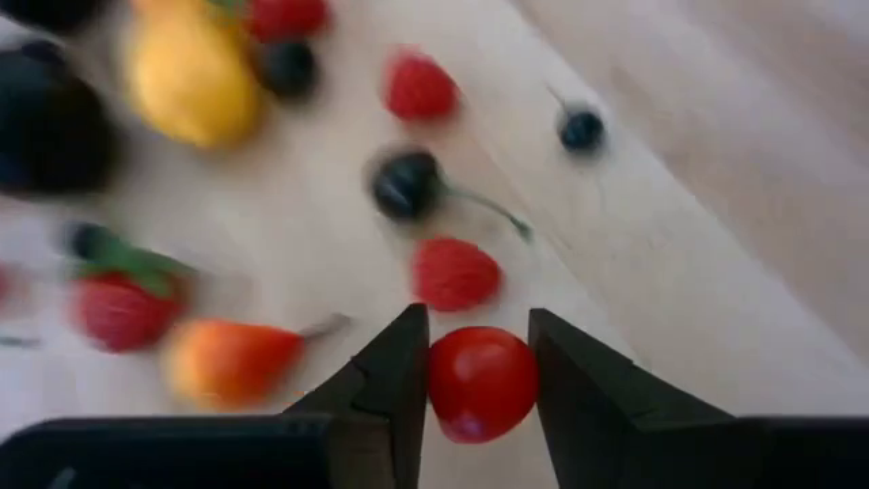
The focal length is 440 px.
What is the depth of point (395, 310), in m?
0.14
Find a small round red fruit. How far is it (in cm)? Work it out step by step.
Position in the image: (482, 385)
Edges: (483, 326), (483, 442)
Size in pixels = 442 - 326 = 116 px
Real size ~ 2.3 cm
Depth = focal length * real size / size in pixels = 440 * 2.3 / 116 = 8.7 cm
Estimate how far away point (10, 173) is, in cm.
15.2
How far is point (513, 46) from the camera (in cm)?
16.0
